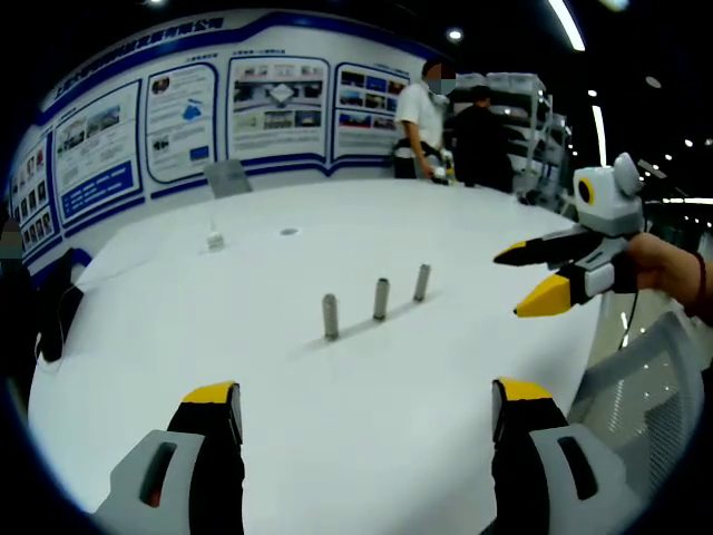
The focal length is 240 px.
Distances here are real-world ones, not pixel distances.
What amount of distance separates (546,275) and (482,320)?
28.3 centimetres

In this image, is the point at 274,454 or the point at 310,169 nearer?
the point at 274,454

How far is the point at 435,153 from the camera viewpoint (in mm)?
1456

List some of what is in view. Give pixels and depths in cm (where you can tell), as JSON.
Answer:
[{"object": "poster wall", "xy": [379, 108], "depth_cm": 212.8}, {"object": "mesh chair", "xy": [657, 389]}]

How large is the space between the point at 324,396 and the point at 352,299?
155 mm

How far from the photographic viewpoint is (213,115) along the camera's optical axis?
136.2cm

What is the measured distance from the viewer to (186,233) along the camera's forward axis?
53.0cm

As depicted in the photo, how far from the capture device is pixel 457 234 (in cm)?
58.1

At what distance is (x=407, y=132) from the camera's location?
4.482ft

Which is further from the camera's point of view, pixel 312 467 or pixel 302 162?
pixel 302 162

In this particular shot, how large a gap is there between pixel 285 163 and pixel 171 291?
2.028 metres

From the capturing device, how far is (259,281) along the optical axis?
35.5cm

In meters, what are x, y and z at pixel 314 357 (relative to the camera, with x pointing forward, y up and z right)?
(0.239, -0.090, -0.051)

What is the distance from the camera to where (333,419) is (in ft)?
0.584

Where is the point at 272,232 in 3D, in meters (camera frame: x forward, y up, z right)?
(0.531, 0.098, -0.216)

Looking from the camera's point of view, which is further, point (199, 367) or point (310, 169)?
point (310, 169)

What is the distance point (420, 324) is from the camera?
289 mm

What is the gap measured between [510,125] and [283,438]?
4222 millimetres
